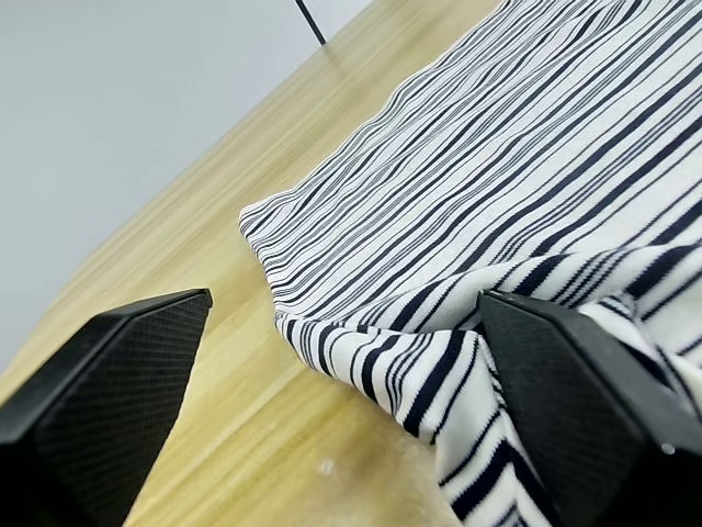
Which is further off, pixel (519, 501) or pixel (615, 251)? Answer: pixel (615, 251)
Tell me if pixel (556, 242) is nearer to the camera than 9 centimeters. Answer: nope
How far is pixel (431, 379) from me, looking through this camera? [centimeters] Answer: 9.5 centimeters
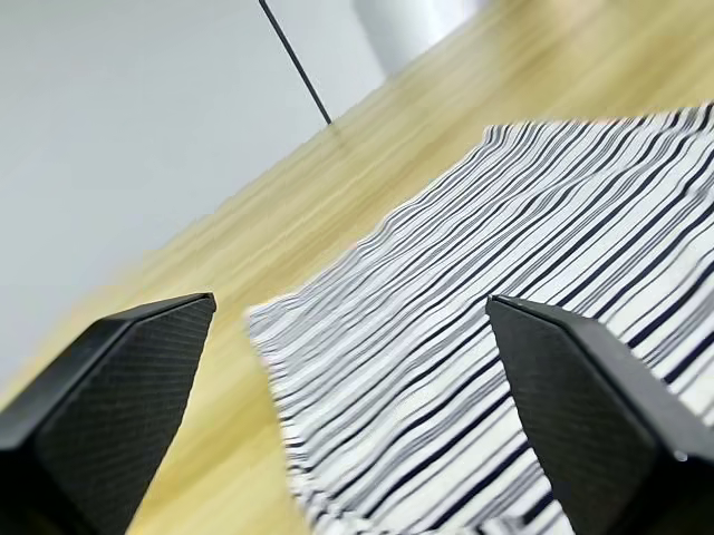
Which is further off, pixel (85, 490) or pixel (456, 376)? Answer: pixel (456, 376)
Tell me if pixel (533, 292) is nearer to the camera than 30 centimeters. Answer: yep
How far is pixel (505, 55) from me, looking through this camera? [centimeters] Answer: 51.9 centimeters
